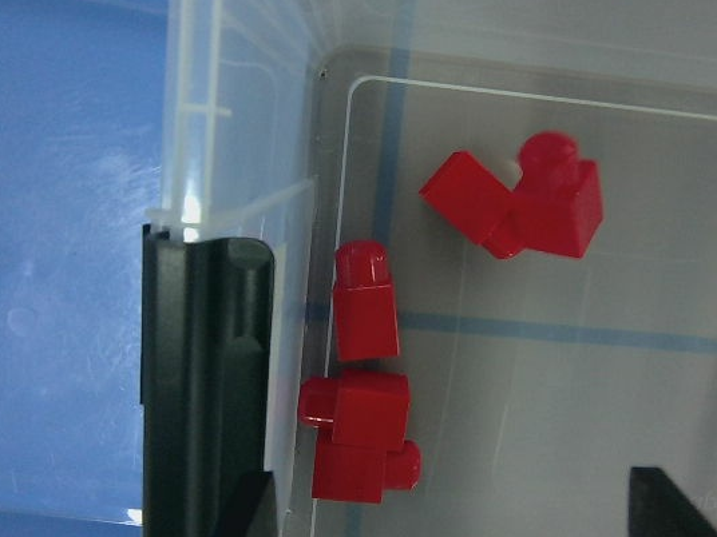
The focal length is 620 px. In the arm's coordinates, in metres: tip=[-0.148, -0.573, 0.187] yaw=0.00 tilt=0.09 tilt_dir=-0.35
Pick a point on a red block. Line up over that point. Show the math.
Red block: at (363, 294)
Going straight down, the gripper lands at: (400, 333)
Error right in the image ~ -0.019 m
Error up in the image ~ 0.021 m
Image right, in the arm's axes = (cos(yaw), sin(yaw)) = (cos(0.00), sin(0.00)) = (1.000, 0.000)
Image up, in the arm's axes = (-sin(yaw), cos(yaw)) = (0.000, 1.000)
Move = error right * image right + error up * image up = -0.019 * (1.000, 0.000) + 0.021 * (0.000, 1.000) = (-0.019, 0.021) m
New position = tip + move = (-0.148, -0.573) + (-0.019, 0.021) = (-0.167, -0.552) m
Distance to move = sqrt((-0.019)**2 + 0.021**2) = 0.028 m
Lined up before the move (within 0.02 m)? 0.028 >= 0.02, so no
